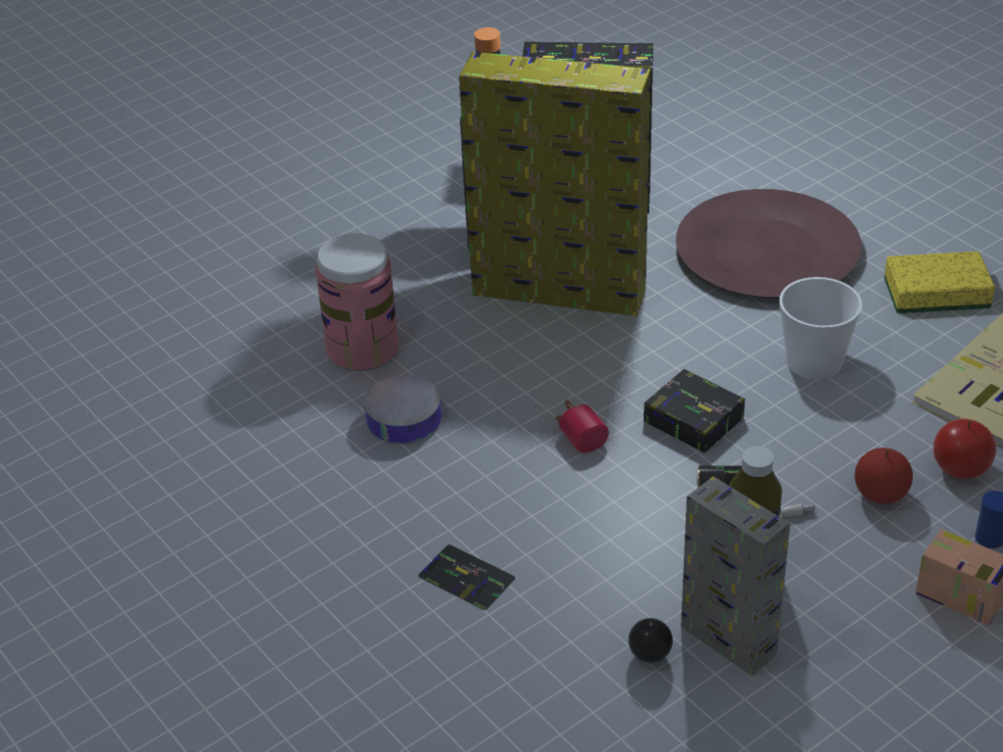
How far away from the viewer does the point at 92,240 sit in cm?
222.1

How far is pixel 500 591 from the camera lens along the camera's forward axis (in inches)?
67.88

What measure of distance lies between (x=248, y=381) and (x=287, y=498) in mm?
208

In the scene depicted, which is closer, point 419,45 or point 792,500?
point 792,500

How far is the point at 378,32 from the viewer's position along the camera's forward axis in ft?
8.568

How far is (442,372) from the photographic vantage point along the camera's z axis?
78.38 inches

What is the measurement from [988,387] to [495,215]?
597 millimetres

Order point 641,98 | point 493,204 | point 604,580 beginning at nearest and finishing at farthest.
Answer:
point 604,580, point 641,98, point 493,204

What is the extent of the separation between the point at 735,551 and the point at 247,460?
1.971 feet

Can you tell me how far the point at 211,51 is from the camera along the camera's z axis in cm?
258.7

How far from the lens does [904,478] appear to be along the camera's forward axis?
1.767m

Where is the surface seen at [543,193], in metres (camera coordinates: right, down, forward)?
(0.048, -0.211, 1.975)

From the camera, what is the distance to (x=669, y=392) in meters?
1.904

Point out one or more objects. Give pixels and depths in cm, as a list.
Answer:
- box (962, 577): 165.0 cm
- plate (767, 241): 215.6 cm

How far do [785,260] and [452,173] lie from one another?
0.476 metres

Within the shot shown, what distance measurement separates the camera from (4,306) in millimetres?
2120

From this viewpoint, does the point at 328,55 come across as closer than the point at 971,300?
No

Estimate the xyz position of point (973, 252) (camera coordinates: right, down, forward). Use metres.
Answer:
(0.572, -0.150, 2.075)
